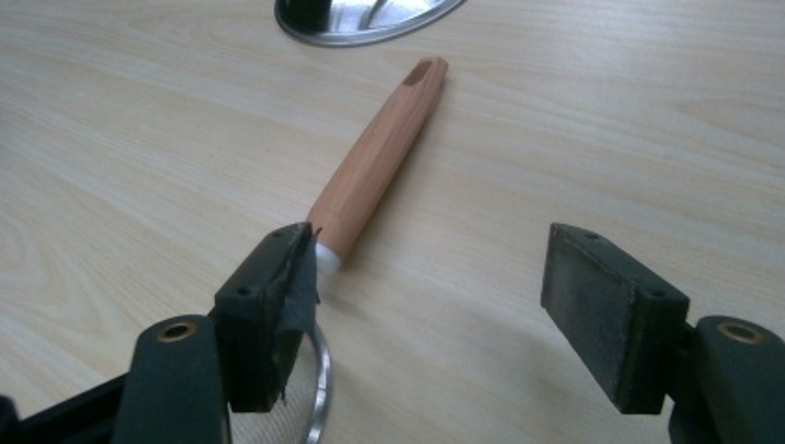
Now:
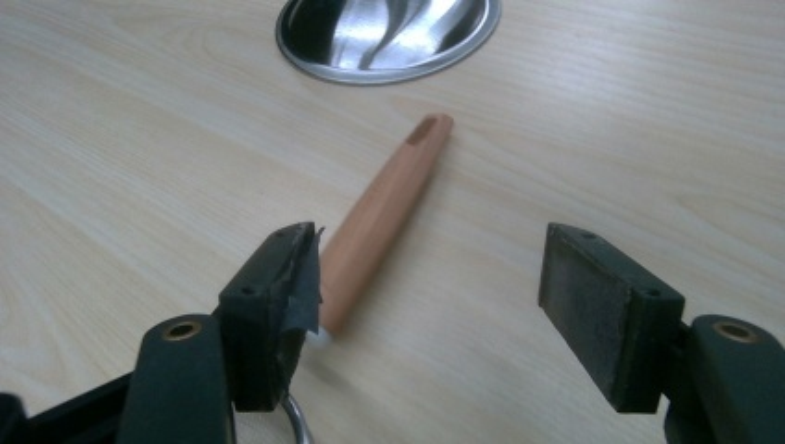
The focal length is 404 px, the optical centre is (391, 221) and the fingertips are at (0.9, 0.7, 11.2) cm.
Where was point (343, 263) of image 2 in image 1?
[345, 201]
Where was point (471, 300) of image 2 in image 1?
[471, 222]
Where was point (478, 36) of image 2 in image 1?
out of view
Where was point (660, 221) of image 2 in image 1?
[661, 129]
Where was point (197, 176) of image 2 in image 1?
[208, 144]
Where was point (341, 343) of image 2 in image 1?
[348, 274]
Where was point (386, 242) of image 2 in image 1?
[386, 179]
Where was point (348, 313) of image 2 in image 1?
[353, 246]
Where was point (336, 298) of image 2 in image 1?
[339, 233]
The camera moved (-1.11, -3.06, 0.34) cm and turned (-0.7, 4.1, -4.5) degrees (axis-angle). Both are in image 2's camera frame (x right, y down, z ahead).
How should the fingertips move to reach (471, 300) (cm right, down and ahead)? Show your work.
Same point in image 1: (471, 222)
Lens distortion: small
Corrected for the turn = (471, 222) rotated by (0.7, -4.1, 4.5) degrees = (441, 222)
Parallax in y = 222 - 300 = -78 px
Pixels from centre = 222 - 221 = 1 px
Depth = (focal length × move down - pixels from centre × move ahead) / parallax = (404 × (-3.06) - 1 × 0.34) / (-78) = (-1236.24 - 0.34) / (-78) = -1236.58 / (-78) = 15.9 cm
Right of the camera = (x - centre x) × depth / focal length = (471 - 391) × 15.9 / 404 = 3.1 cm
Down from the camera = (y - centre y) × depth / focal length = (300 - 221) × 15.9 / 404 = 3.1 cm
Offset = (right, down, depth) - fingertips = (3.1, 3.1, 15.9) - (0.9, 0.7, 11.2) = (2.2, 2.4, 4.7) cm
Between the fingers? no
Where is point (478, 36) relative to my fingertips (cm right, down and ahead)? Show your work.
Same point in image 1: out of view, so can't triangulate
Depth ≈ 23.3 cm
Right of the camera = (x - centre x) × depth / focal length = (478 - 391) × 23.3 / 404 = 5.0 cm
Down from the camera = (y - centre y) × depth / focal length = (36 - 221) × 23.3 / 404 = -10.7 cm
Offset = (right, down, depth) - fingertips = (5.0, -10.7, 23.3) - (0.9, 0.7, 11.2) = (4.1, -11.4, 12.1) cm
Between the fingers? no
